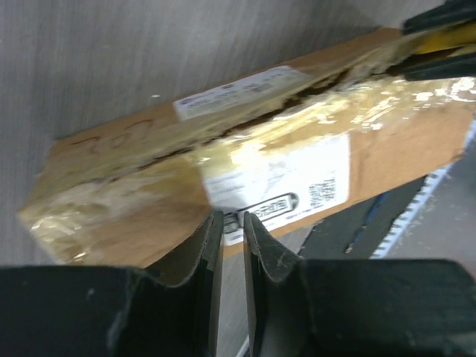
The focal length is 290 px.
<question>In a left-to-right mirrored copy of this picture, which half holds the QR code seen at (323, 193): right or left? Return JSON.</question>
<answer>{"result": "left"}</answer>
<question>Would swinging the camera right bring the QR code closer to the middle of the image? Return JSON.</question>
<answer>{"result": "yes"}</answer>
